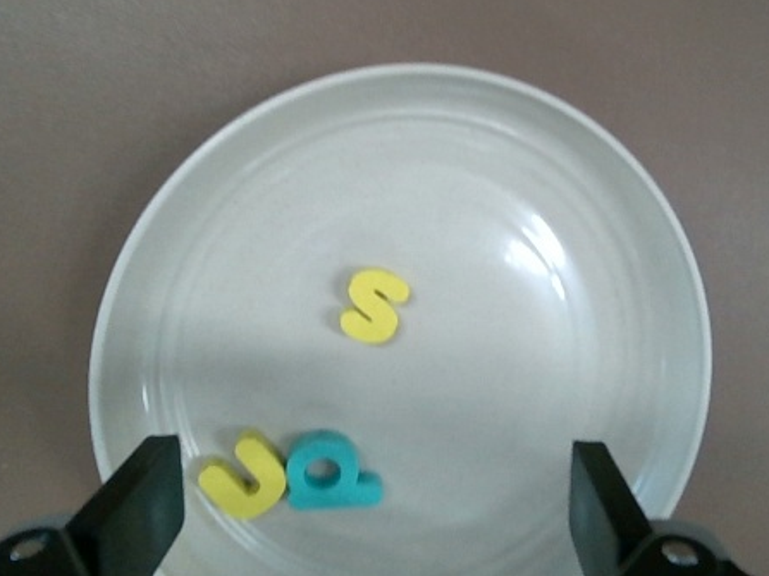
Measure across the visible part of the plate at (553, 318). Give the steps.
Physical span ≈ 19.7 cm
Edge pixels: (93, 343), (709, 343)
Apparent span = 709 − 93 = 616 px
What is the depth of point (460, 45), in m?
0.235
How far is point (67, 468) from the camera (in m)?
0.217
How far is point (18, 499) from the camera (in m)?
0.214
